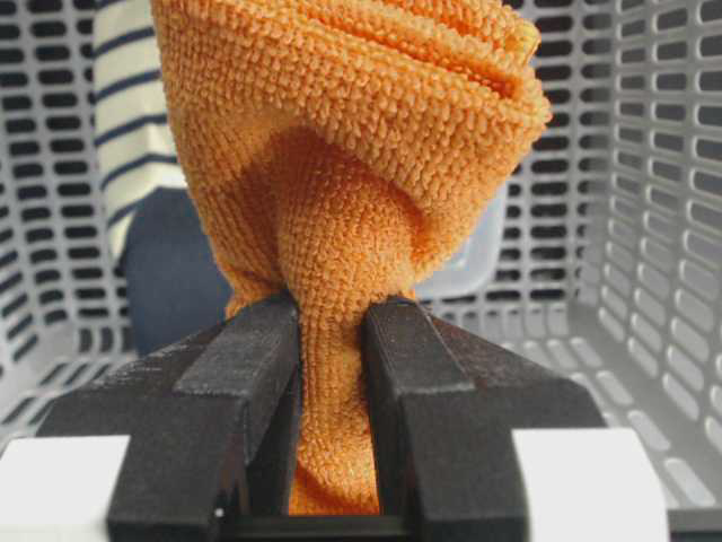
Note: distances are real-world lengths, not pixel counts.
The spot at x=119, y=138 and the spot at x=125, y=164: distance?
~11 mm
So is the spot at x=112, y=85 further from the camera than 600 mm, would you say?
No
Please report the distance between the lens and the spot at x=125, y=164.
~311 mm
